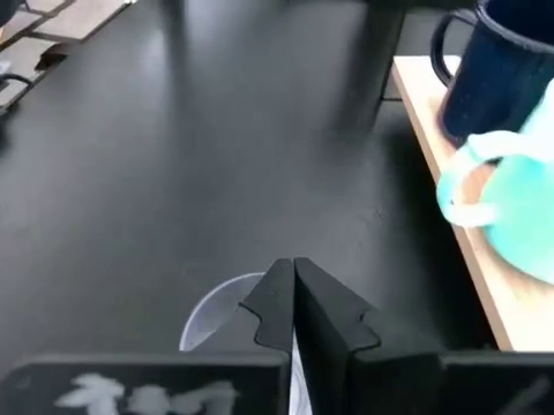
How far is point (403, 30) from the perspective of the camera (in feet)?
1.637

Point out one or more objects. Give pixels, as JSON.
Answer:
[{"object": "glass cup", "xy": [218, 314]}]

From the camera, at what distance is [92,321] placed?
0.799 feet

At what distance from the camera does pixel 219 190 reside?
1.044 ft

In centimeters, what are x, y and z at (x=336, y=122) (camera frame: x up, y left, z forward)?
(8.4, -5.8, 37.8)

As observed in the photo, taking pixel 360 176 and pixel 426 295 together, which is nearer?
pixel 426 295

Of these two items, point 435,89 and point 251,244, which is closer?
point 251,244

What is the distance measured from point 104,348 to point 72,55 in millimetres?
376

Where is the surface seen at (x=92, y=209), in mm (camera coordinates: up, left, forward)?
(-1, 153, 302)

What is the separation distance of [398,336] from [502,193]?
18.1 cm

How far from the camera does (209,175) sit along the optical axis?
329 mm

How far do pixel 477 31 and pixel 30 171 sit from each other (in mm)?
369

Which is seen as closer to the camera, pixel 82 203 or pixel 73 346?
pixel 73 346

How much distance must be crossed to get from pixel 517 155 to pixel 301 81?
0.924 ft

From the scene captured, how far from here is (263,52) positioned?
0.458 m

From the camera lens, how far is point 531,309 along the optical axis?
0.211 metres

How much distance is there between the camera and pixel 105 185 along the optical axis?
31.9 cm

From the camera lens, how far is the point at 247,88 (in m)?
0.411
